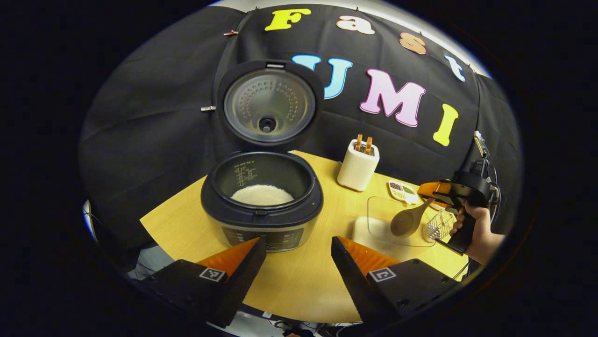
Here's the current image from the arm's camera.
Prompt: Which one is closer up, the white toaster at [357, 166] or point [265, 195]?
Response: point [265, 195]

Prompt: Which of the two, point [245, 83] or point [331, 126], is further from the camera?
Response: point [331, 126]

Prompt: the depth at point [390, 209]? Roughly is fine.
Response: 478 mm

